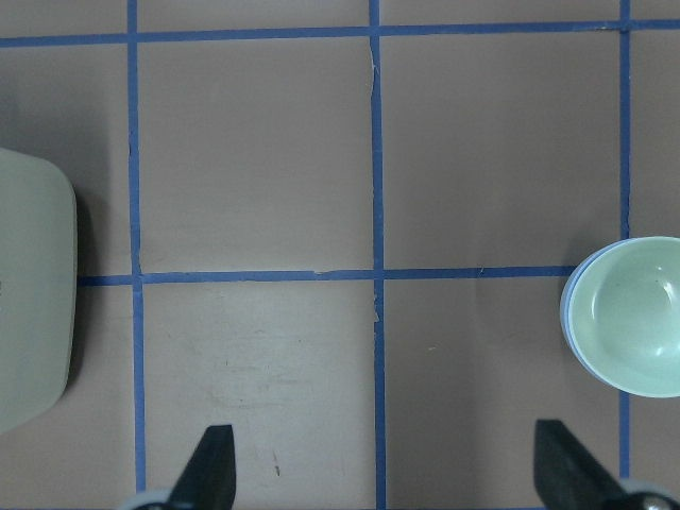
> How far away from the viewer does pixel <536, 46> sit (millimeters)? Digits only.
478
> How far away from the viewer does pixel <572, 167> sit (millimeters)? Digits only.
481
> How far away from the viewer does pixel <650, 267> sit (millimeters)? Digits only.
464
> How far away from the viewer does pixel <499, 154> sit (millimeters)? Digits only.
482
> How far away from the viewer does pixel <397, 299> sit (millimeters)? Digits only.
486
